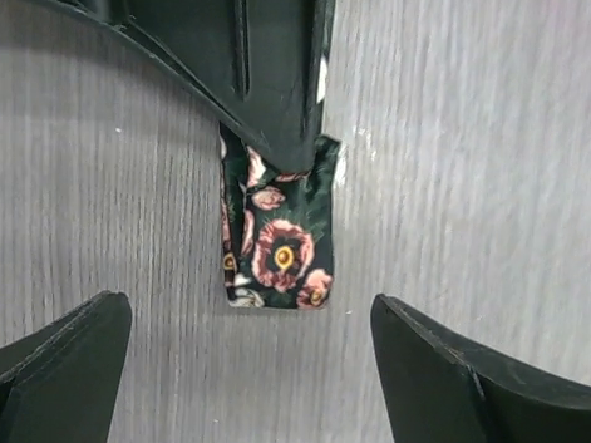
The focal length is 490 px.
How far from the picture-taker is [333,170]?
18.2 cm

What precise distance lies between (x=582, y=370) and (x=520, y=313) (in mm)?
40

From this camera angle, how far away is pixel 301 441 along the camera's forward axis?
20.4 centimetres

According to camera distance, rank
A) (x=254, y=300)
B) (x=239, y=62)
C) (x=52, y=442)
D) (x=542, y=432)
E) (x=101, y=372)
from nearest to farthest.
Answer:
(x=542, y=432) < (x=52, y=442) < (x=101, y=372) < (x=239, y=62) < (x=254, y=300)

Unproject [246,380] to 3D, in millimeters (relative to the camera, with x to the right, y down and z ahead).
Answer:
(-20, 66, 199)

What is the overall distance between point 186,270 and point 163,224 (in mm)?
20

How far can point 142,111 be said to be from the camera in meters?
0.185

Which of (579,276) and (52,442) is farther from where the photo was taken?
(579,276)

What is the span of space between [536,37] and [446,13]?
3.8cm

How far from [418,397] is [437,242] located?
10.5cm

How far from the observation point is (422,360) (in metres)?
0.106

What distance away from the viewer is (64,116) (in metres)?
0.182

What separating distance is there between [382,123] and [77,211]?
12.3 centimetres

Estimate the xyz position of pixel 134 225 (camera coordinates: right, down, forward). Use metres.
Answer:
(-0.063, 0.001, 0.188)

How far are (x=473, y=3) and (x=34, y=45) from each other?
0.167 m

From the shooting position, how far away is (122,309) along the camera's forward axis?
13.9 centimetres

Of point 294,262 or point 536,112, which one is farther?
point 536,112

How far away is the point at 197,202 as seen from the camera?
19.1 cm

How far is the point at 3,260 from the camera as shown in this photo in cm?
18.2

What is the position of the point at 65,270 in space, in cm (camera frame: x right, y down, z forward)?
(-9.0, 1.9, 18.6)

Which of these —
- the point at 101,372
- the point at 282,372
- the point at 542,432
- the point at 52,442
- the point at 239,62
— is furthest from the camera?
the point at 282,372

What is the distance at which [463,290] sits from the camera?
207mm

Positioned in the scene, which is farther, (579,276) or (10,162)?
(579,276)
